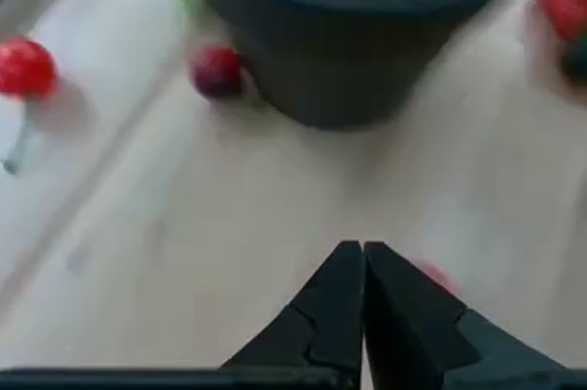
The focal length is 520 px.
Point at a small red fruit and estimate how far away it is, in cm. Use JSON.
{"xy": [216, 64], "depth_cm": 21.2}
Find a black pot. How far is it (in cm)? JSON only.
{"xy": [340, 54], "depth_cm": 14.3}
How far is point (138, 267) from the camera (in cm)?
19.0
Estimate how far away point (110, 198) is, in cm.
20.0
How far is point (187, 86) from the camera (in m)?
0.220
